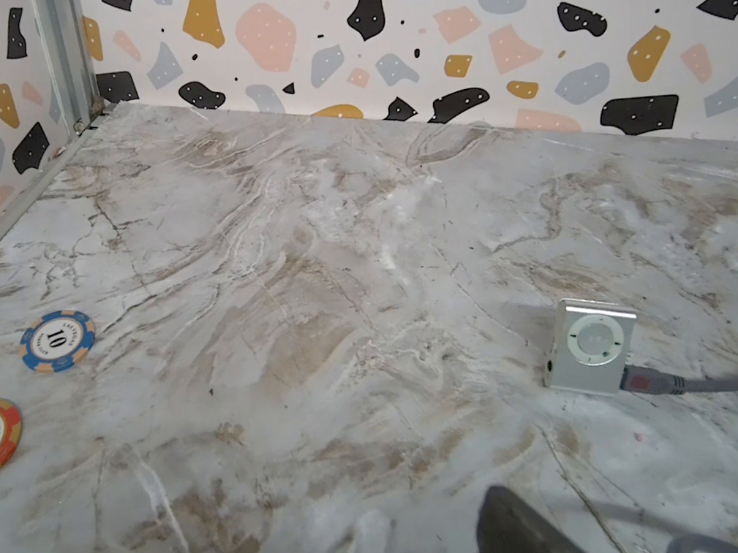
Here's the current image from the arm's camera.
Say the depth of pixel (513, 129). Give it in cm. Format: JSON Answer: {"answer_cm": 47.3}
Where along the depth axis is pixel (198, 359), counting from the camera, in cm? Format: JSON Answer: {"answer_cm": 24.9}
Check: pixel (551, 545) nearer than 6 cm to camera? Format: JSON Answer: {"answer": false}
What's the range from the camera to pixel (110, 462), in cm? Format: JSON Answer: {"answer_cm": 20.2}
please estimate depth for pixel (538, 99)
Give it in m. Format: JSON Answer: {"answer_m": 0.501}
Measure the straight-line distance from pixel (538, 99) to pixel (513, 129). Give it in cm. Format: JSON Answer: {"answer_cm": 5.1}
